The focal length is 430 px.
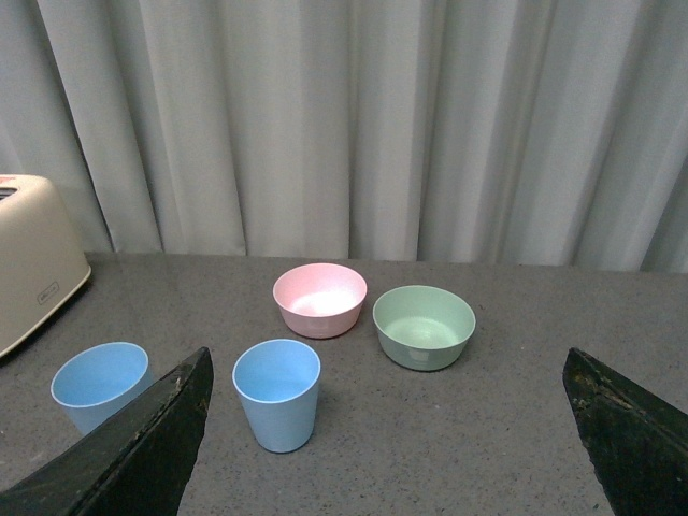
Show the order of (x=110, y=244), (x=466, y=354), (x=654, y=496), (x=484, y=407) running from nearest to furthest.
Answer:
(x=654, y=496) → (x=484, y=407) → (x=466, y=354) → (x=110, y=244)

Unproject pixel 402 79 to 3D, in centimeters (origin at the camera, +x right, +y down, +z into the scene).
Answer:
(7.6, -24.3, 56.1)

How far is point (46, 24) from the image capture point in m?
0.519

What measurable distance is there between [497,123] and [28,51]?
62.9 centimetres

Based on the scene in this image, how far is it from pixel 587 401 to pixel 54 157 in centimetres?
74.2

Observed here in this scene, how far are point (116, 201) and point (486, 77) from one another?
568mm

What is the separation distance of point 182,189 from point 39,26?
0.266m

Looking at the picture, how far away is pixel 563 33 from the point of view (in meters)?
0.557

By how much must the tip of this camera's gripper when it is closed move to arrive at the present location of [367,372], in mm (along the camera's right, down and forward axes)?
(17, 100, 379)

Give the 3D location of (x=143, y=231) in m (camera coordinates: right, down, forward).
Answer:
(-0.328, -0.051, 0.694)

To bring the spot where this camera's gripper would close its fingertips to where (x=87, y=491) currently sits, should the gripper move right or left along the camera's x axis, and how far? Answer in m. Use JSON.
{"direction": "left", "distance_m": 0.044}

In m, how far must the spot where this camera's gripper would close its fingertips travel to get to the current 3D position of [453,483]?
0.325

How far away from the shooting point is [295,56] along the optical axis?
0.542 meters

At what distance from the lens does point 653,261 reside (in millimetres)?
707

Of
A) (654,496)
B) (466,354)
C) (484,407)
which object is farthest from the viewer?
(466,354)

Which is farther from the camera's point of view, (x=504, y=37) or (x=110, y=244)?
(x=110, y=244)

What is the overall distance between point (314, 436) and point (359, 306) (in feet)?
0.552

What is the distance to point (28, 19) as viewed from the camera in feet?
1.776

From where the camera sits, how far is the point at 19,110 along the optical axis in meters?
0.584

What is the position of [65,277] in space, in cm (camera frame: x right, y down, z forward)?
(-38.0, 2.0, 57.7)

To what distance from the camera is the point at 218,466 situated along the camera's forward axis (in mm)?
381

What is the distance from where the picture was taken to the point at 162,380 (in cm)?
8.5

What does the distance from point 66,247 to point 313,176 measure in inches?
13.92

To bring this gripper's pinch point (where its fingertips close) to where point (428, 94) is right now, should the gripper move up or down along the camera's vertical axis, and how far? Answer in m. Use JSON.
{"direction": "up", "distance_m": 0.256}

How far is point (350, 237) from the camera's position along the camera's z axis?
0.711 m

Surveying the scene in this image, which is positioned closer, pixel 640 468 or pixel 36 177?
pixel 640 468

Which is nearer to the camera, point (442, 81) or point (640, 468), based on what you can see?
point (640, 468)
